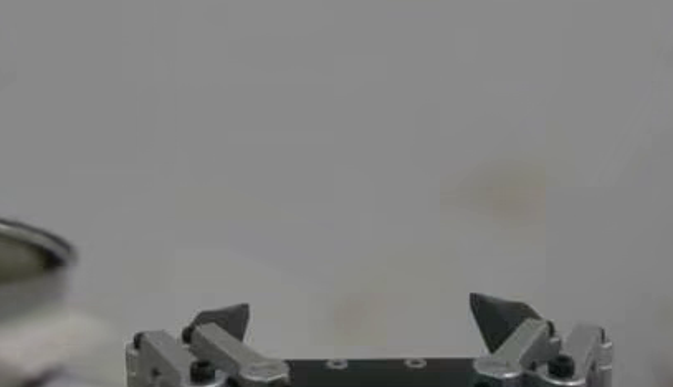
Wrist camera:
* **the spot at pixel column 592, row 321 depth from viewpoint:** 26 in
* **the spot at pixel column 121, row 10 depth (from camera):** 26 in
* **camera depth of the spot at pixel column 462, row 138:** 26 in
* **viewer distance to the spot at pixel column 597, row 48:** 26 in
